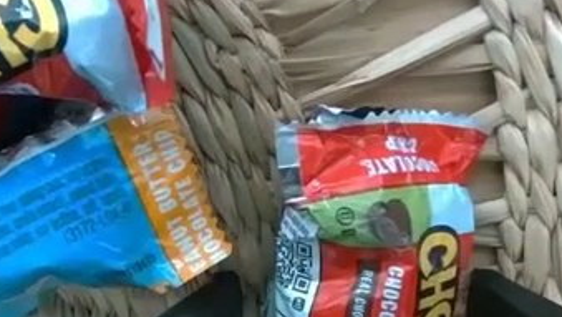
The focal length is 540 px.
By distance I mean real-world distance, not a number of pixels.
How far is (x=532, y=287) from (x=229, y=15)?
0.245 feet

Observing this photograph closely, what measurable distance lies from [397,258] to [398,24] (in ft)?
0.13

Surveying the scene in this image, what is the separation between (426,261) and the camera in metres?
0.08

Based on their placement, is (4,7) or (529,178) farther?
(529,178)

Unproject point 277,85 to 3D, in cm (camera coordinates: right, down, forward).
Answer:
(0.0, -1.3, 9.8)

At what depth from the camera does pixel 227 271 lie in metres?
0.10

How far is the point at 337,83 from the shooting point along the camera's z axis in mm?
96

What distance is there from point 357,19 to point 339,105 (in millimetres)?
15

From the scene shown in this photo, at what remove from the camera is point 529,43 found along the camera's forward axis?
0.09 metres

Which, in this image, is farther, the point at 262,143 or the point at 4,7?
the point at 262,143

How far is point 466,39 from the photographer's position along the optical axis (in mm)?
90

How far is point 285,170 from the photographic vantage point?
84mm

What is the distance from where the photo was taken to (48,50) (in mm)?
74

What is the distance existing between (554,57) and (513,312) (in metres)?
0.04

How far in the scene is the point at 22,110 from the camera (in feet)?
0.28

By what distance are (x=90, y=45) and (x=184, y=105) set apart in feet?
0.09

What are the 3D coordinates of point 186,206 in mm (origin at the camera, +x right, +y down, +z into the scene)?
(-16, 8, 91)

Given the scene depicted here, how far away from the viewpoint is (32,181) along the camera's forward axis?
84 mm

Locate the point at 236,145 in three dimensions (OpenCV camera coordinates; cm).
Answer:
(-0.8, -0.2, 10.1)
